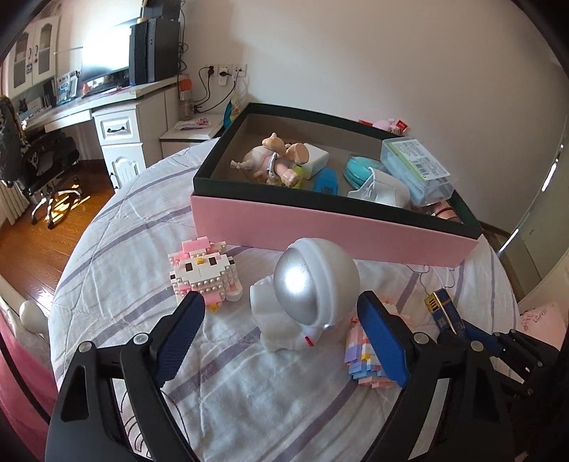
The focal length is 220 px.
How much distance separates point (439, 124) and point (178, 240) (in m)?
1.714

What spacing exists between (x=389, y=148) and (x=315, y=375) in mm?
232

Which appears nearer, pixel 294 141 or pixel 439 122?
pixel 294 141

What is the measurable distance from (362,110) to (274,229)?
1.339 metres

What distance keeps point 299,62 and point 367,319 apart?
1.331m

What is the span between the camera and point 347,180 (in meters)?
0.262

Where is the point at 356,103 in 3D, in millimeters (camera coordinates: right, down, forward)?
(469, -794, 1107)

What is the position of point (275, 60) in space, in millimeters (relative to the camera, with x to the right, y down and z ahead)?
(-21, -981, 953)

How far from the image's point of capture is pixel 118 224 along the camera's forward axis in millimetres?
164

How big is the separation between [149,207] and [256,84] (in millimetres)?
1217

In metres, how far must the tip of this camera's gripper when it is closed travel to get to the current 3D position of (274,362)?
0.045

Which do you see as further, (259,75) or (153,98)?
(259,75)

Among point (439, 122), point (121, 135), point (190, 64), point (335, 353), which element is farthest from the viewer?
point (439, 122)

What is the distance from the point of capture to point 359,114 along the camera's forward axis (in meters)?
1.154

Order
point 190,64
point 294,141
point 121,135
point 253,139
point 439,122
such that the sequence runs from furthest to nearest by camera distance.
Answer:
point 439,122
point 190,64
point 121,135
point 294,141
point 253,139

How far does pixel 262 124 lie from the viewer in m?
0.314

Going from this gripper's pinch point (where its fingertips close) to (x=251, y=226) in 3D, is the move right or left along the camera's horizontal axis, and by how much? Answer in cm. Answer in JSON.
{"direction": "left", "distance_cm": 2.0}

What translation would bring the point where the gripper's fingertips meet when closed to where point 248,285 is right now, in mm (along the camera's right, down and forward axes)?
(-21, 1, 18)

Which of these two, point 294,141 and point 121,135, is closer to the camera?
point 294,141

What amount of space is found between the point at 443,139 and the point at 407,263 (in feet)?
5.363

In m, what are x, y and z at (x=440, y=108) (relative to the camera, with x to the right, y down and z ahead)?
(1.107, -0.862, 1.013)

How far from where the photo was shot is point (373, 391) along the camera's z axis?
0.103 meters

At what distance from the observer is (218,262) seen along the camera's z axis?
0.131 meters

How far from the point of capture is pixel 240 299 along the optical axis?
13.9cm

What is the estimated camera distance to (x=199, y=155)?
0.865 ft

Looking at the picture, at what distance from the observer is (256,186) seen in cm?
13.9

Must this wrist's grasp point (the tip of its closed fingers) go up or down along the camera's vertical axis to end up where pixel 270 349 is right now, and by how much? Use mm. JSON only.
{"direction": "down", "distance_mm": 34}
